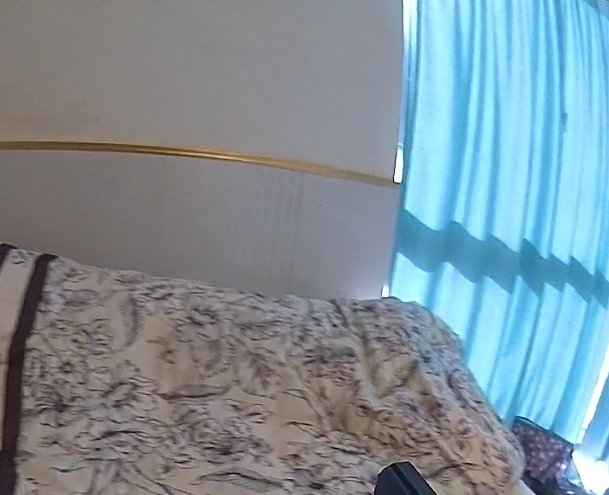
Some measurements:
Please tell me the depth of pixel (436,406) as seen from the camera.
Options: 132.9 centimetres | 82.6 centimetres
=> 82.6 centimetres
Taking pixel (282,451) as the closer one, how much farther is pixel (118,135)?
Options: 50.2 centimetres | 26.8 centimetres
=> 50.2 centimetres
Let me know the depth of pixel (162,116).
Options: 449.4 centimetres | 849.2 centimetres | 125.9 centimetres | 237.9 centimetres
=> 125.9 centimetres
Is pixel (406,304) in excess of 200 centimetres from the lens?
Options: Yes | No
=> No
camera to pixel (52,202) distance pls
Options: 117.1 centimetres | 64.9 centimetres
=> 117.1 centimetres
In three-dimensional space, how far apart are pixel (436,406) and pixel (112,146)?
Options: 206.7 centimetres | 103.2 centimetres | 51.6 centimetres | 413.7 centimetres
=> 103.2 centimetres
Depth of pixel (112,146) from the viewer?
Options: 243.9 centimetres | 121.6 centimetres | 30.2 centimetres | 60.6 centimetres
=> 121.6 centimetres
